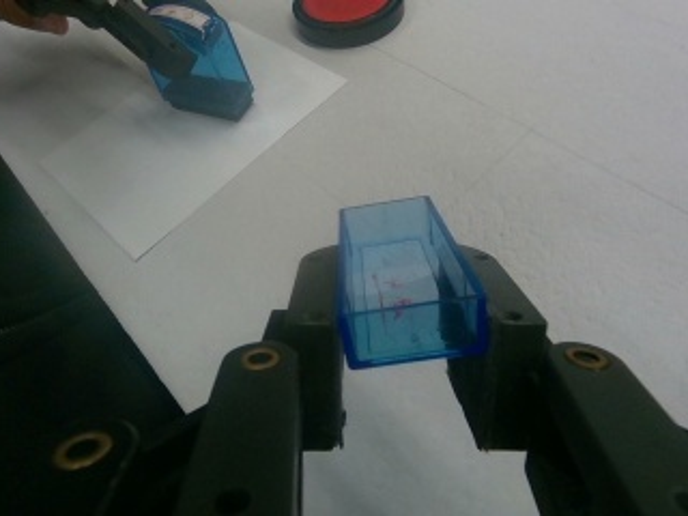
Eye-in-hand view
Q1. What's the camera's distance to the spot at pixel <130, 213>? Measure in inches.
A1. 9.3

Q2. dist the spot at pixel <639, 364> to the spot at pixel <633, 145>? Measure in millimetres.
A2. 106

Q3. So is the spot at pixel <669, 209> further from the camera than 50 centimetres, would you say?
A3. No.

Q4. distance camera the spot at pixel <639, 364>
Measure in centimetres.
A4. 16.4

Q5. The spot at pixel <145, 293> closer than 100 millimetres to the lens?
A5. No.

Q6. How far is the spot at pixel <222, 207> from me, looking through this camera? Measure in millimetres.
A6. 230

